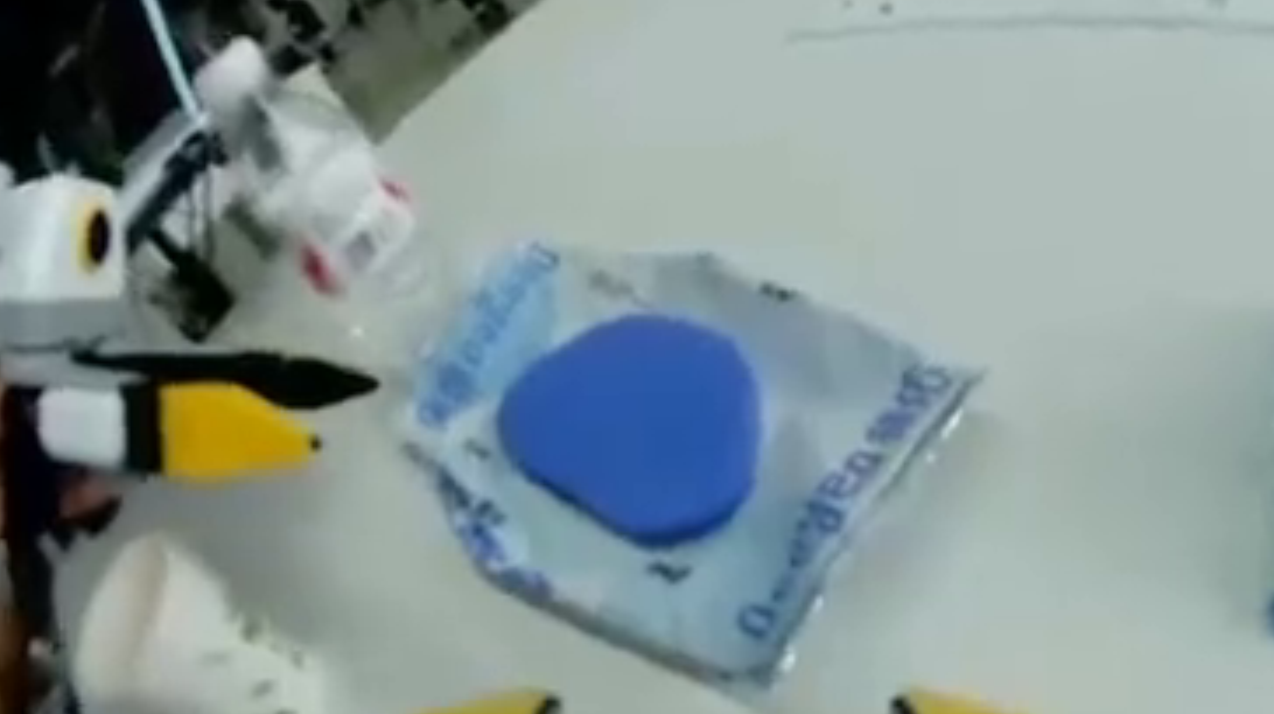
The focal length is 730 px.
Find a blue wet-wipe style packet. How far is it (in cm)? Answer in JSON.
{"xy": [862, 404], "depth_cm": 20.5}
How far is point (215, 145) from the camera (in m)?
0.50
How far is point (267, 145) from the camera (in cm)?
24.4
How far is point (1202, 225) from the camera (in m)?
0.20
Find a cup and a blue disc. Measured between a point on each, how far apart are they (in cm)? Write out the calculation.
Cup: pixel (169, 649), depth ≈ 16.5 cm
Blue disc: pixel (635, 421), depth ≈ 23.7 cm
Offset across the image ≈ 15.4 cm
Depth offset = 23.7 − 16.5 = 7.2 cm
Distance = √(offset across the image² + depth offset²) = √(15.4² + 7.2²) = 17.0 cm
